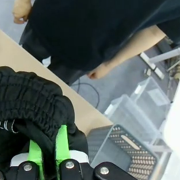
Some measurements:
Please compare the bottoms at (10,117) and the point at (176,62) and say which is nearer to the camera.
The bottoms at (10,117)
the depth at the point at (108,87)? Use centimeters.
~185 cm
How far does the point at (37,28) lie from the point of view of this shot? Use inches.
~27 in
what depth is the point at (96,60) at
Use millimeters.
~676 mm
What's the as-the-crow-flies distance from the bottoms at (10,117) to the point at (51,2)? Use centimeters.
~53 cm
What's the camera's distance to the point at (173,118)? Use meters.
~0.89 m
